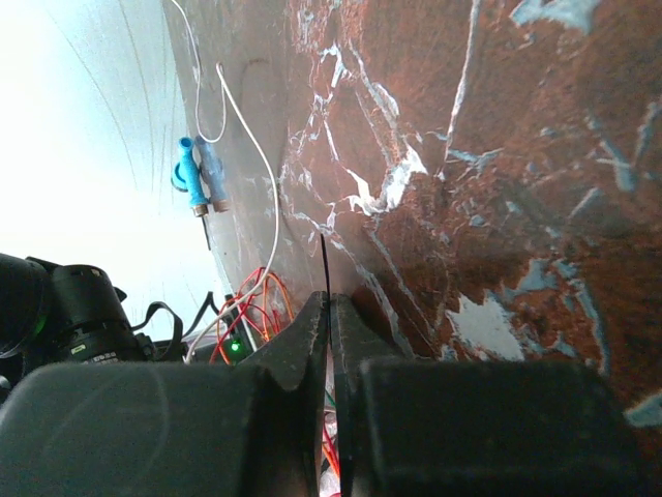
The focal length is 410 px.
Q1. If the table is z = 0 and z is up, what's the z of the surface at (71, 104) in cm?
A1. 14.3 cm.

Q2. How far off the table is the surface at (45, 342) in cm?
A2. 13.7 cm.

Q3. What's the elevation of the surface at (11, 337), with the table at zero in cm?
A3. 14.3 cm.

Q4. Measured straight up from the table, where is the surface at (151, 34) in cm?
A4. 1.9 cm.

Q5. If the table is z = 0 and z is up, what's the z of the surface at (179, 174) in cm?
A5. 2.7 cm.

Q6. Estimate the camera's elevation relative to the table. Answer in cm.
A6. 5.1 cm.

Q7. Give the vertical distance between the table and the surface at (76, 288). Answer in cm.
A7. 11.9 cm.

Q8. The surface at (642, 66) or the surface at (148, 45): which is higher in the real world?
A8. The surface at (148, 45).

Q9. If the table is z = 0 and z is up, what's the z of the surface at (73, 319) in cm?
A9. 12.1 cm.

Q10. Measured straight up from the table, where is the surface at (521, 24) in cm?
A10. 0.0 cm.

